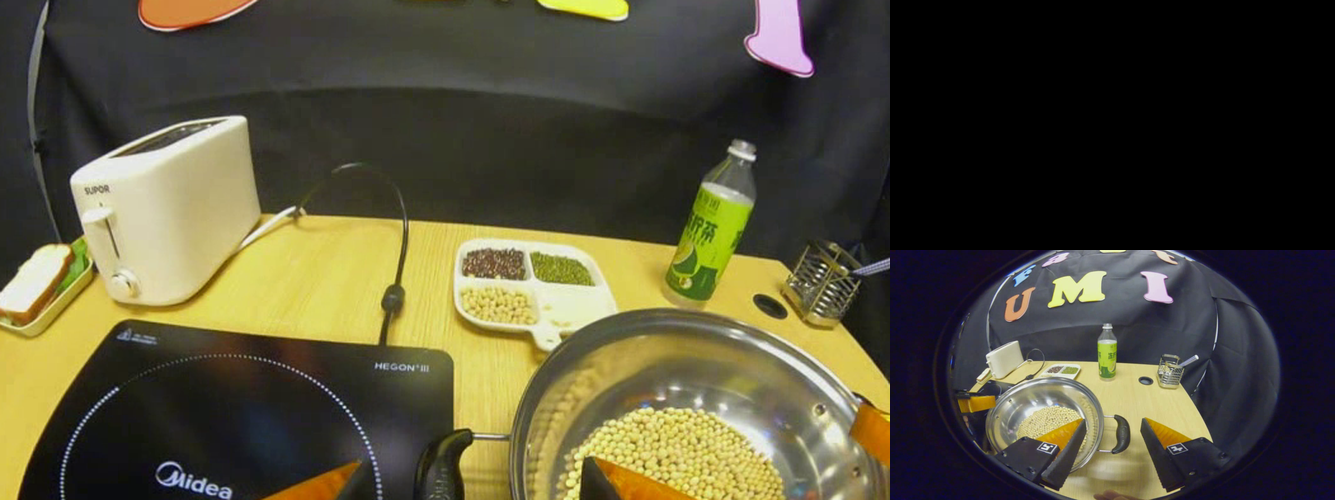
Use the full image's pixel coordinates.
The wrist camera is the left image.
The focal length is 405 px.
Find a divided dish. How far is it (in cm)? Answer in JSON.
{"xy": [524, 283], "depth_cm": 36.8}
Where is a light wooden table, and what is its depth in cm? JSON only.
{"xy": [317, 279], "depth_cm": 36.7}
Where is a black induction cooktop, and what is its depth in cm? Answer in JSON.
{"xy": [242, 443], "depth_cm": 16.4}
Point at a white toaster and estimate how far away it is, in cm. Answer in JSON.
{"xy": [171, 204], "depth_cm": 25.7}
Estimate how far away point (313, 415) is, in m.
0.192
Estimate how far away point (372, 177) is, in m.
0.543
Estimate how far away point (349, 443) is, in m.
0.181
